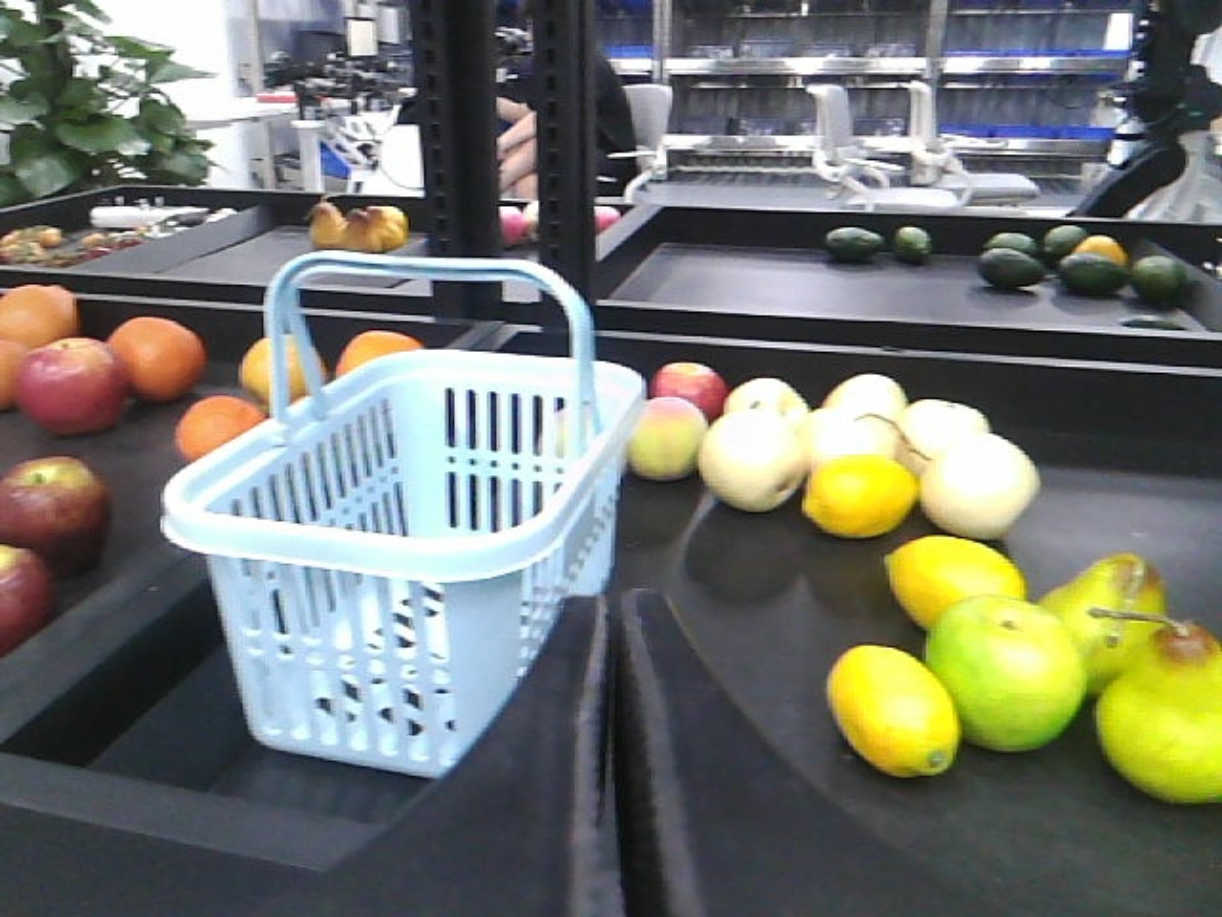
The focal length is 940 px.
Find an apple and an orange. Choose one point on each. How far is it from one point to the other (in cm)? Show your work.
Apple: at (69, 381), depth ≈ 90.8 cm
Orange: at (163, 354), depth ≈ 99.5 cm
Gap in the image plane ≈ 5.8 cm
Depth gap = 99.5 - 90.8 = 8.7 cm
Total distance = sqrt(gap in the image plane^2 + depth gap^2) = sqrt(5.8^2 + 8.7^2) = 10.5 cm
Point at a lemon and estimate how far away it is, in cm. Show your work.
Position in the image: (860, 495)
Opposite edges: (804, 496), (915, 496)
Size in the image = 915 - 804 = 111 px
Physical size ≈ 8.6 cm
Distance = focal length * physical size / size in the image = 940 * 8.6 / 111 = 72.8 cm
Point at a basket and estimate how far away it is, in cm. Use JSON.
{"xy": [388, 660], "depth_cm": 45.6}
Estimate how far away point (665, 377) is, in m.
0.900
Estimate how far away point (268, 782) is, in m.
0.493
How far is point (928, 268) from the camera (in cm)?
157.5
